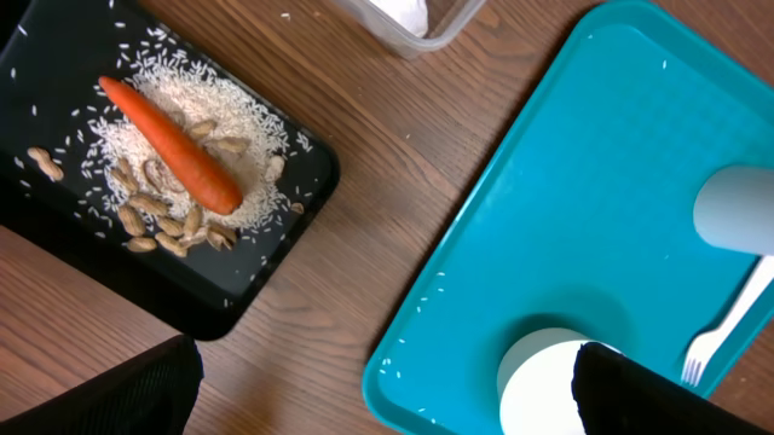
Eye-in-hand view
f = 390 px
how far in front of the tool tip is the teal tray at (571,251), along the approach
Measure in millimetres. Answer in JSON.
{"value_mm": 228}
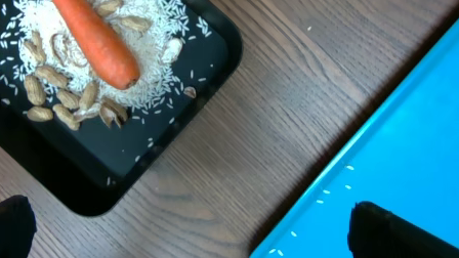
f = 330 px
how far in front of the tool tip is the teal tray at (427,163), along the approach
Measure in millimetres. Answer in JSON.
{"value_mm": 138}
